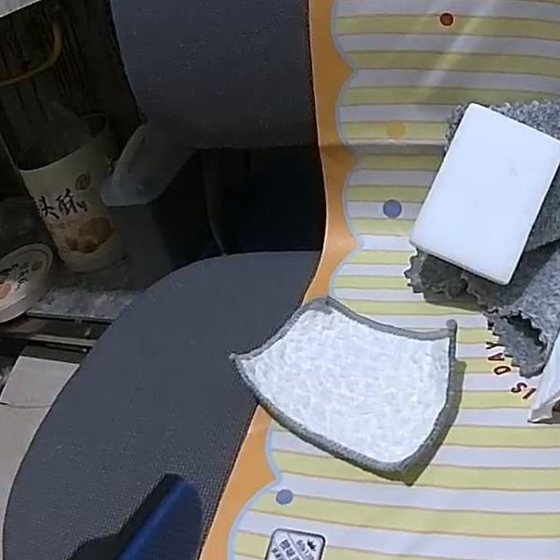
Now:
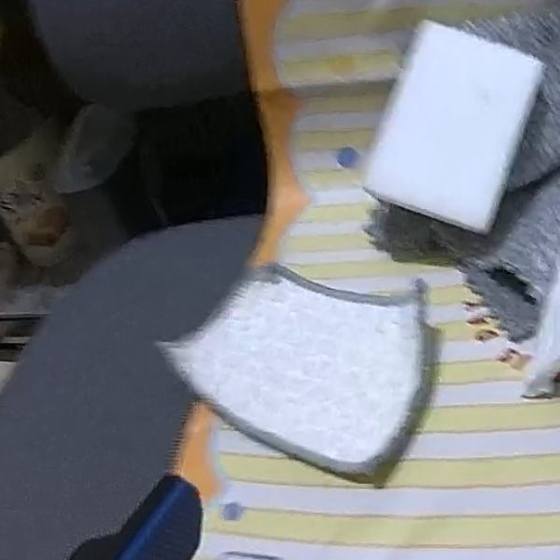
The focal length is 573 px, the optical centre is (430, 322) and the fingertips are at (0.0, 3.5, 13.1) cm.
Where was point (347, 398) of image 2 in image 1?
[385, 413]
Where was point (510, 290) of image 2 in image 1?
[524, 334]
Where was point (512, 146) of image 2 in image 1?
[534, 213]
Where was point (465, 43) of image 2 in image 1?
[502, 123]
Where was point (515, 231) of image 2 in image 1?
[531, 286]
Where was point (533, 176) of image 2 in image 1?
[549, 239]
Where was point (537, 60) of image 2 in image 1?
out of view
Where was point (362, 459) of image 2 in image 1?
[396, 461]
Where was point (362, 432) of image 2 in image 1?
[396, 440]
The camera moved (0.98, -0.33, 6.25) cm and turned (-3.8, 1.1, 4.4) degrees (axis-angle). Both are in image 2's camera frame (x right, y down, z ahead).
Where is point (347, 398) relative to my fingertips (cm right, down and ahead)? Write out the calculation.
Match in image 1: (385, 413)
Lens distortion: small
Without the rotation = (385, 413) rotated by (3.8, -1.1, -4.4) degrees = (380, 378)
Disparity in x = 380 - 347 = 33 px
Pixels from centre = 380 - 430 = -50 px
Depth = (focal length * move right - pixels from centre * move ahead) / disparity = (573 * 0.98 - (-50) * 6.25) / 33 = (561.54 - (-312.5)) / 33 = 874.04 / 33 = 26.5 cm
Right of the camera = (x - centre x) * depth / focal length = (347 - 430) * 26.5 / 573 = -3.8 cm
Down from the camera = (y - centre y) * depth / focal length = (398 - 322) * 26.5 / 573 = 3.5 cm
Offset = (right, down, depth) - fingertips = (-3.8, 3.5, 26.5) - (0.0, 3.5, 13.1) = (-3.8, 0.0, 13.4) cm
If I closed now, would that point be between the fingertips? no
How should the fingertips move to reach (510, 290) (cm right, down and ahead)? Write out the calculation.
Match in image 1: (524, 334)
Lens distortion: small
Without the rotation = (524, 334) rotated by (3.8, -1.1, -4.4) degrees = (512, 289)
Disparity in x = 512 - 510 = 2 px, too small to triangulate
Depth ~ 29.8 cm
Right of the camera = (x - centre x) * depth / focal length = (510 - 430) * 29.8 / 573 = 4.2 cm
Down from the camera = (y - centre y) * depth / focal length = (290 - 322) * 29.8 / 573 = -1.7 cm
Offset = (right, down, depth) - fingertips = (4.2, -1.7, 29.8) - (0.0, 3.5, 13.1) = (4.2, -5.2, 16.7) cm
If I closed now, would that point be between the fingertips? no
